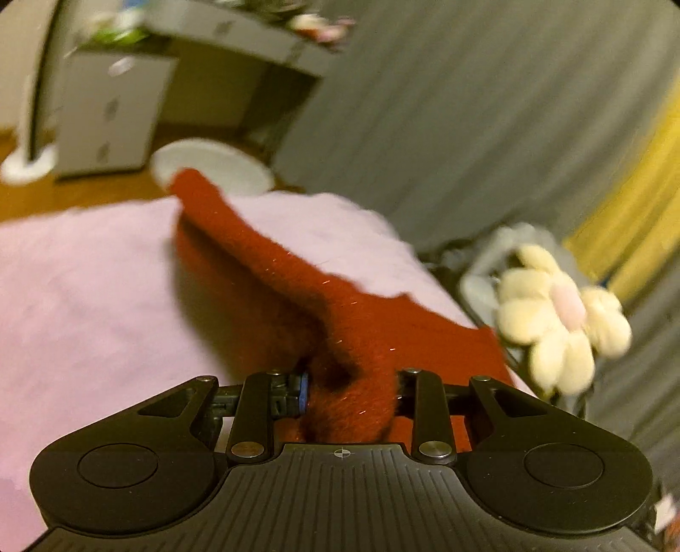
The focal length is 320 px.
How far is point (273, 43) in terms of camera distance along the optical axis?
102.2cm

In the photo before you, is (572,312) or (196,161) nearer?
(572,312)

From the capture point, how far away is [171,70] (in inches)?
32.23

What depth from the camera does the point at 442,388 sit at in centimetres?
9.0

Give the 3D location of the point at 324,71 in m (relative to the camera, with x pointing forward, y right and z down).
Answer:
(1.327, -0.089, -1.030)

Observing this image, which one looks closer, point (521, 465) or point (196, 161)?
point (521, 465)

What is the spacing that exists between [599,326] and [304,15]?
6.104 ft

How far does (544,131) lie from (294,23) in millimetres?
1123

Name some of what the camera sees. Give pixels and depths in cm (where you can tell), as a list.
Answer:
- red knitted garment (361, 323)
- pink blanket (85, 289): 21.6 cm
- white round stool (217, 170): 132.8 cm
- cream flower-shaped plush (561, 323): 78.3 cm

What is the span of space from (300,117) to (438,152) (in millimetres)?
756

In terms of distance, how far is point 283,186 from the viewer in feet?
5.230

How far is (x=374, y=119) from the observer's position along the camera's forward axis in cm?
125.4

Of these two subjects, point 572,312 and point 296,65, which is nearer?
point 572,312

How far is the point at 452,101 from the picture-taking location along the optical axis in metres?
1.041

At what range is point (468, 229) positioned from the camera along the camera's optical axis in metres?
1.136

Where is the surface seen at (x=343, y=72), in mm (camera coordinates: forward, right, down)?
(1279, 1, -986)

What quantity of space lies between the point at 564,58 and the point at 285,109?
1408mm

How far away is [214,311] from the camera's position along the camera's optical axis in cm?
28.9
